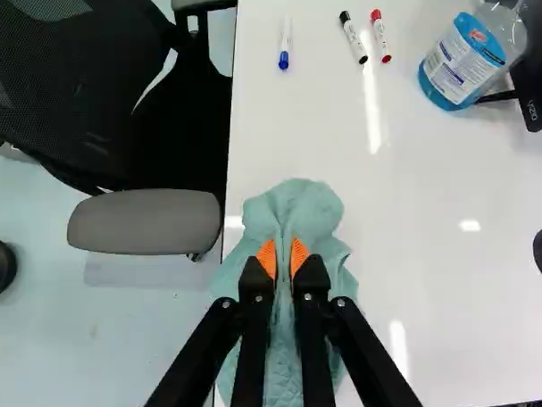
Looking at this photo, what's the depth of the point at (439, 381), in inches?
10 inches
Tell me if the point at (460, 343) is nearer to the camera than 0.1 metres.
No
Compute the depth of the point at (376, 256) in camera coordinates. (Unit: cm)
29 centimetres
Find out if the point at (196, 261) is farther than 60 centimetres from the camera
Yes
